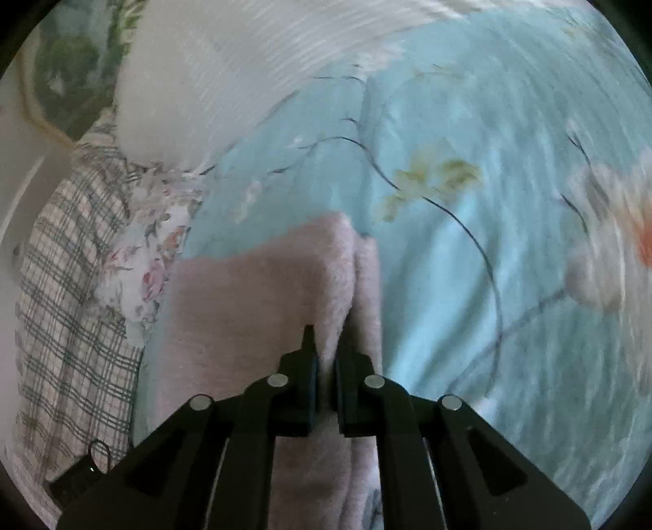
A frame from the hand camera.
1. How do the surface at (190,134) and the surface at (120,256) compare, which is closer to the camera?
the surface at (190,134)
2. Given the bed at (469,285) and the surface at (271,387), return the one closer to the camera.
the surface at (271,387)
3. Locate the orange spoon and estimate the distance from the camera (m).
not in this picture
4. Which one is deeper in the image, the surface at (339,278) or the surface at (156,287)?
the surface at (156,287)
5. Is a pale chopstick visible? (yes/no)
no
